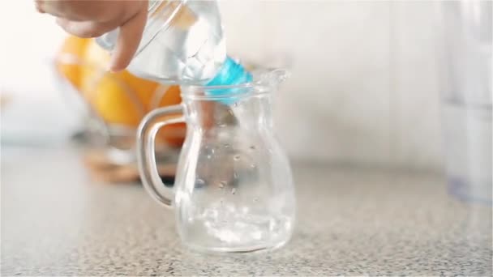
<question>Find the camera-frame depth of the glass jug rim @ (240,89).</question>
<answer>32.2 inches</answer>
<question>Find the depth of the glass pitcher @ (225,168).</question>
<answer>33.1 inches</answer>
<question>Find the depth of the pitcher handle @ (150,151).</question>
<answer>33.4 inches</answer>
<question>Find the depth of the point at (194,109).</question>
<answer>32.9 inches</answer>
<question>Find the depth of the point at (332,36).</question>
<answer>45.5 inches</answer>
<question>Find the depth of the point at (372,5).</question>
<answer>44.2 inches</answer>
